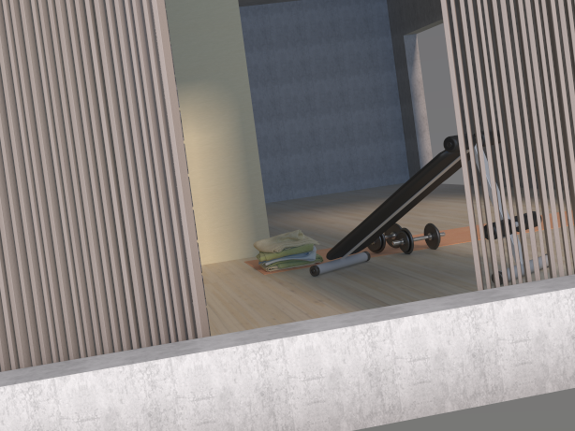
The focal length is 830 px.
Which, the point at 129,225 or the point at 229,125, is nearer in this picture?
the point at 129,225

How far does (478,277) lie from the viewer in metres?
2.84

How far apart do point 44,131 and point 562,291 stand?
1682 mm

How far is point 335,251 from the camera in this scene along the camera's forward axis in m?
5.00

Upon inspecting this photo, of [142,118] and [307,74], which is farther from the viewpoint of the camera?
[307,74]

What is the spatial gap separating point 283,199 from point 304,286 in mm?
6964

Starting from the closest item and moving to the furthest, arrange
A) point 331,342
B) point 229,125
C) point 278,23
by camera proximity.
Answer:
point 331,342
point 229,125
point 278,23

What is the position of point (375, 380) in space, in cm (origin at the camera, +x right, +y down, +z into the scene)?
(26, 49, 255)

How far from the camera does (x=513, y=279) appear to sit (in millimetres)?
2866

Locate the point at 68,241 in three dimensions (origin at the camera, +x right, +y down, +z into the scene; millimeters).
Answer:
(-673, 82, 2524)

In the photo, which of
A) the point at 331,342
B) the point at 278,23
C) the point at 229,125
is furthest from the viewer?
the point at 278,23

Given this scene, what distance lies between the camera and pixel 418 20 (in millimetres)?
10931

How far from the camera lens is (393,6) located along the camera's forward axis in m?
11.7

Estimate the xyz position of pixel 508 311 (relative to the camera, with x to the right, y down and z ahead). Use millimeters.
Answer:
(676, 295, 2639)

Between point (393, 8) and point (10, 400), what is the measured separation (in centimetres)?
1023

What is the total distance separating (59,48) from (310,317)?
6.35 feet

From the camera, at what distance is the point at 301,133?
1171cm

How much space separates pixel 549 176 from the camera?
9.44 ft

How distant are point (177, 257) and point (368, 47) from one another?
31.9 ft

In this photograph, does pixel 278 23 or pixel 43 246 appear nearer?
pixel 43 246

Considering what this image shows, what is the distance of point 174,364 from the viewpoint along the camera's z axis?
7.90 ft

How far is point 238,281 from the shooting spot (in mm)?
5212

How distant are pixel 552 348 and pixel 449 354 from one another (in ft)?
1.12
